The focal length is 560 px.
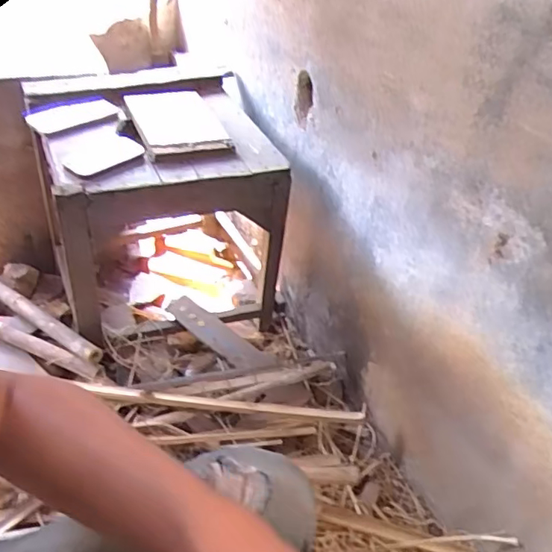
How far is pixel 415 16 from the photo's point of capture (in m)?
0.780

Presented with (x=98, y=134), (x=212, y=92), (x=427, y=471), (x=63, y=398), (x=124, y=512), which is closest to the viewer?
(x=124, y=512)

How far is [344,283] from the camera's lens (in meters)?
1.124

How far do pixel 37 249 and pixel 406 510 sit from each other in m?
1.080

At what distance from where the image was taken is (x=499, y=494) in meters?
0.818

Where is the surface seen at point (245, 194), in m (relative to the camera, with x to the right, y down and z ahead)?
(-0.058, -0.154, 1.057)

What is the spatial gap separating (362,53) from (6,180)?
35.78 inches

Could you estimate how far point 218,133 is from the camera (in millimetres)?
1188

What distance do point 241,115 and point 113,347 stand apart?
57.6 centimetres

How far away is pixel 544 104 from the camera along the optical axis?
60.7 centimetres

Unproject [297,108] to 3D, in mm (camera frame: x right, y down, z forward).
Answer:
(42, -333, 1113)

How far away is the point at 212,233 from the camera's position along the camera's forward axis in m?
1.566

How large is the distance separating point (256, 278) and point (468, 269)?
70.7cm

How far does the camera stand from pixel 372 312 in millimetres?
1041

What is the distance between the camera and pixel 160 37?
168.7 cm

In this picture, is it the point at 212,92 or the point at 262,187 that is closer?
the point at 262,187

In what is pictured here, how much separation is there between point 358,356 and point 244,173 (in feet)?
1.396

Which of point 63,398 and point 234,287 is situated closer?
point 63,398

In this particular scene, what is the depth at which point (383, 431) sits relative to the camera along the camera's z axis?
108.4 centimetres

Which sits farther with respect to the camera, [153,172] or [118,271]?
[118,271]

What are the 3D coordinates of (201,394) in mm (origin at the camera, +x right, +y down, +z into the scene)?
(-147, 231, 1096)

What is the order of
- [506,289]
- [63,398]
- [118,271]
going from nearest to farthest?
[63,398] → [506,289] → [118,271]

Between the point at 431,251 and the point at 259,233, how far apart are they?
67.4cm
